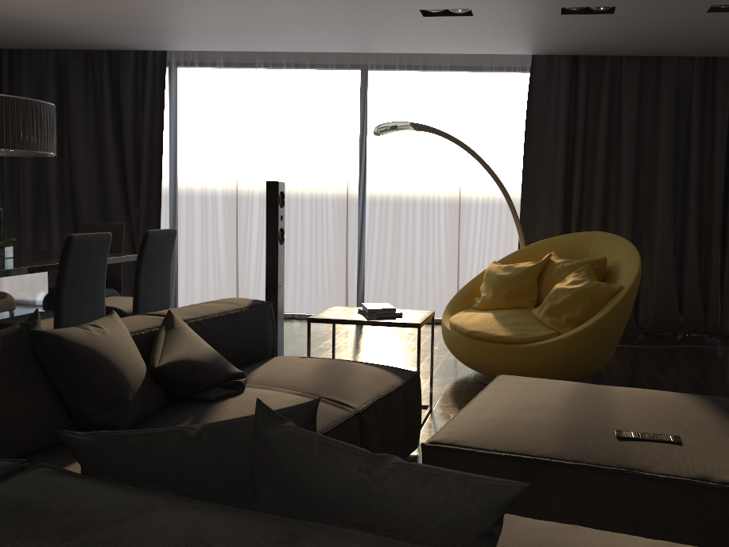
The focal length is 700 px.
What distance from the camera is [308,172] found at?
691 centimetres

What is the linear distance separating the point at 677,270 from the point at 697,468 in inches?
183

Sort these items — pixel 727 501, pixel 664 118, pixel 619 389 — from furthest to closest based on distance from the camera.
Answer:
pixel 664 118
pixel 619 389
pixel 727 501

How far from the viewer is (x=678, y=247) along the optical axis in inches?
243

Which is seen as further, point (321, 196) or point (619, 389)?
point (321, 196)

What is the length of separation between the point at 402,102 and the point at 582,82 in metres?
1.70

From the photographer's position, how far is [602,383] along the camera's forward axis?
4.55 meters

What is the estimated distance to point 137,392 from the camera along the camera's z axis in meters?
2.35

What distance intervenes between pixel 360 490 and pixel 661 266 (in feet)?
18.6

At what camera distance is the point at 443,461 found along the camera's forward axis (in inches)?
89.5

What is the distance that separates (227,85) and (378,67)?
1.48 metres

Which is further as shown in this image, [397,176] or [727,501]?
[397,176]

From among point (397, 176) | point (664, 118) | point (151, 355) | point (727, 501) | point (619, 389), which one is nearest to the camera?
point (727, 501)

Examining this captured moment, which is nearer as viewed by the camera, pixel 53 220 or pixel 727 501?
pixel 727 501

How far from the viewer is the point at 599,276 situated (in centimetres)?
457

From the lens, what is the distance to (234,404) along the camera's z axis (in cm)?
251

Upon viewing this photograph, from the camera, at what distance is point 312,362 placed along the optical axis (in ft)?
10.4

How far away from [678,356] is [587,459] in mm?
3756

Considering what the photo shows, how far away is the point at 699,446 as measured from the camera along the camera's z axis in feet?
7.07

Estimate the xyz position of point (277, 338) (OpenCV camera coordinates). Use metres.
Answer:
(-0.48, 0.36, 3.95)

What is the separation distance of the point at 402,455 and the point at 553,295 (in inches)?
70.2

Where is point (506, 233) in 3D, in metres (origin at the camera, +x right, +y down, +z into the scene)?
(1.38, -0.39, 6.66)

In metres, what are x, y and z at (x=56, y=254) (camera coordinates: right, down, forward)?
(-2.08, -0.13, 5.00)
